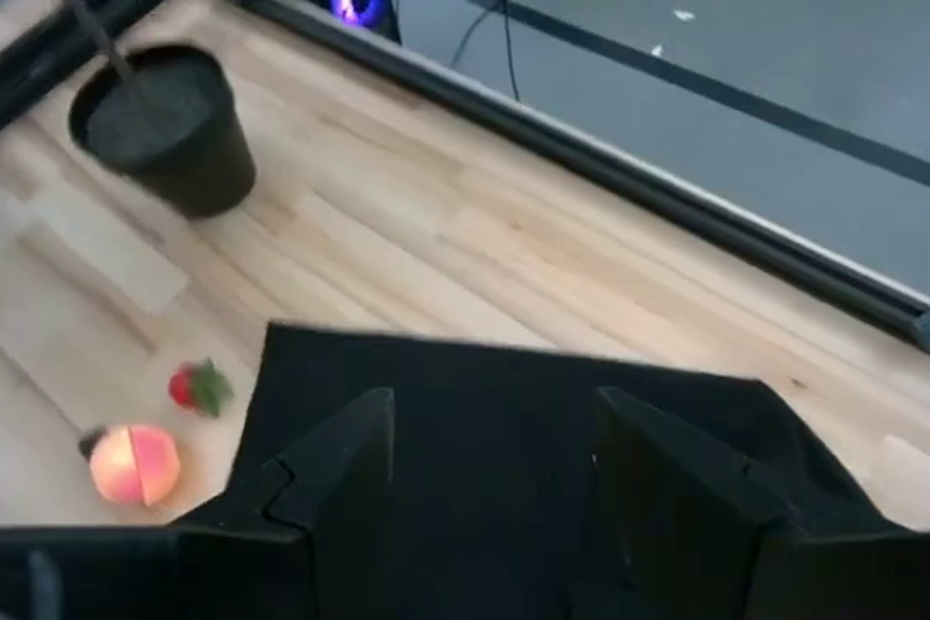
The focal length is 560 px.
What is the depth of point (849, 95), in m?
1.50
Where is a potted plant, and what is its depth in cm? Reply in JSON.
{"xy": [155, 126], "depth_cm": 41.8}
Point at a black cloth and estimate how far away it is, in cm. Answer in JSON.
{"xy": [500, 550], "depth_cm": 33.7}
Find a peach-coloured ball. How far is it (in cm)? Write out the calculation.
Pixel: (133, 458)
Opposite edges: (135, 426), (135, 503)
Size in the image = 503 - 426 = 77 px
Actual size ≈ 4.9 cm
Distance from the camera = focal length · actual size / size in the image = 560 · 4.9 / 77 = 35.6 cm
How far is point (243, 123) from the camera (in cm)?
52.6
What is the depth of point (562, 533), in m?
0.34
